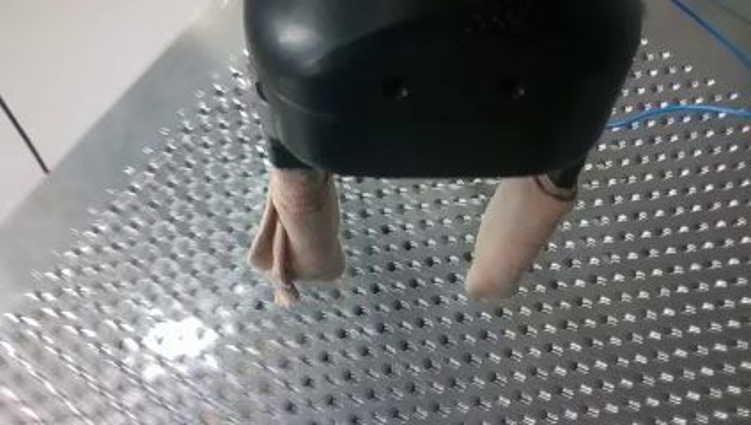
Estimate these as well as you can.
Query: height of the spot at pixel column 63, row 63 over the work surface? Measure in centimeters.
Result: 0.0 cm.
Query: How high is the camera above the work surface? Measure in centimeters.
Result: 38.4 cm.
